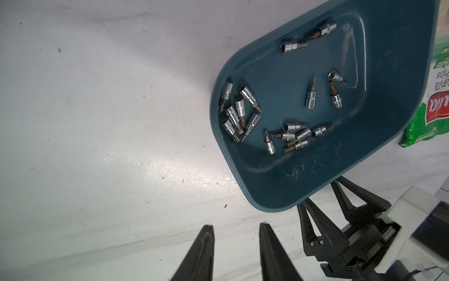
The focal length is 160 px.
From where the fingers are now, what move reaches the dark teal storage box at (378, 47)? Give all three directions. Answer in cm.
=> The TCP reaches the dark teal storage box after a tool-frame translation of 19.2 centimetres to the right, 9.7 centimetres up and 16.7 centimetres forward.
